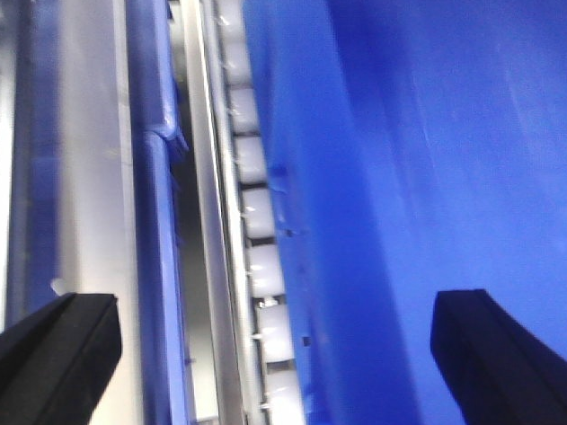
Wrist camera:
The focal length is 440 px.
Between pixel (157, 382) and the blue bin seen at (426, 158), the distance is 20 centimeters.
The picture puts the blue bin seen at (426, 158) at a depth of 28 centimeters.
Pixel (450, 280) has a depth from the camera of 26 centimeters.
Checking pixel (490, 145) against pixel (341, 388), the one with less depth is pixel (341, 388).
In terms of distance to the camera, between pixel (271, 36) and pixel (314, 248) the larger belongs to pixel (271, 36).
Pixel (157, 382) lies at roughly 22 centimeters from the camera.
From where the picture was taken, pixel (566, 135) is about 28 centimeters away.
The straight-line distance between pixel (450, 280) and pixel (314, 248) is 17 centimeters.
